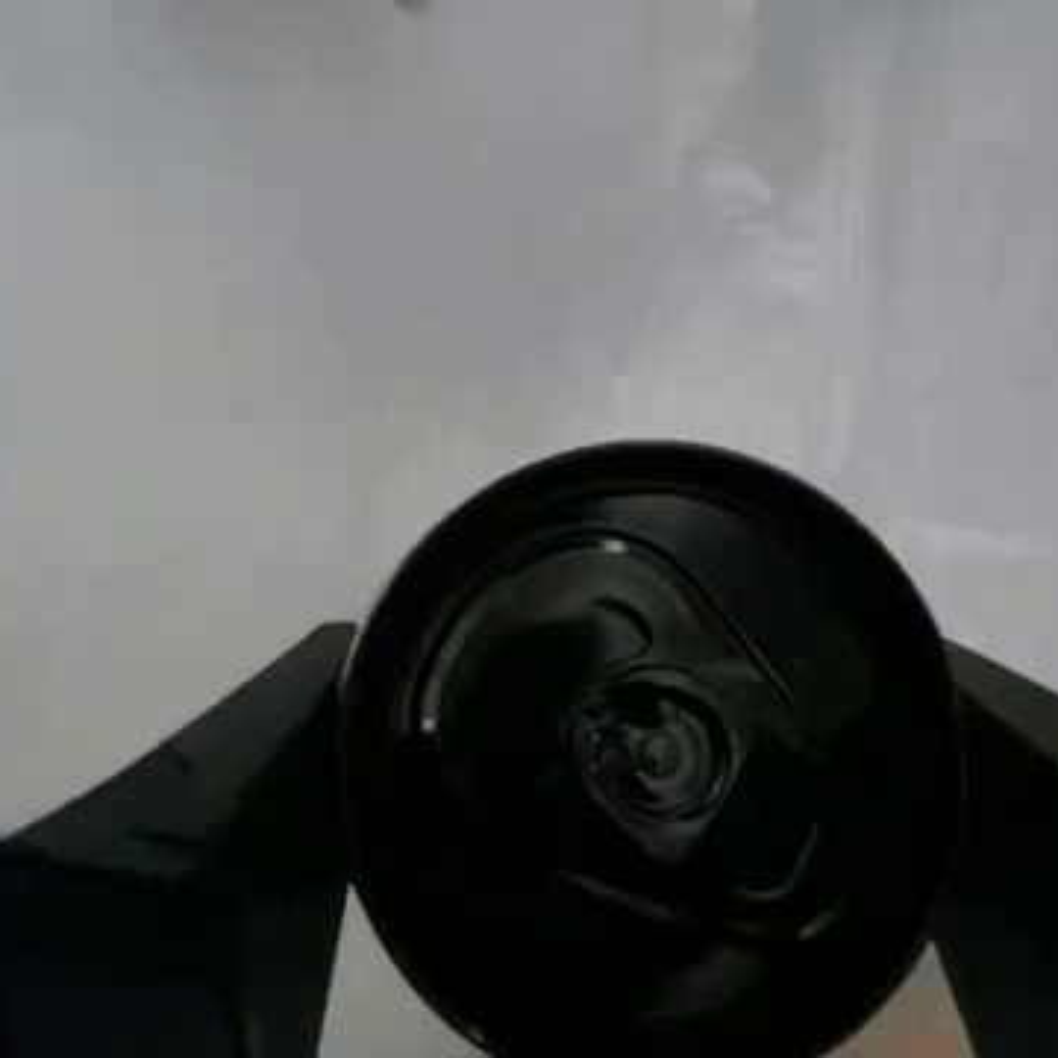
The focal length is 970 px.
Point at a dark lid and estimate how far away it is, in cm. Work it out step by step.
Location: (648, 733)
Edges: (342, 749), (956, 749)
Apparent span = 956 - 342 = 614 px
True span ≈ 5.8 cm
Distance = focal length · true span / apparent span = 970 · 5.8 / 614 = 9.2 cm
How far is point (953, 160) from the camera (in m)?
0.324
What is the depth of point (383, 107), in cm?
32.7
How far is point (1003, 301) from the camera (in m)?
0.316
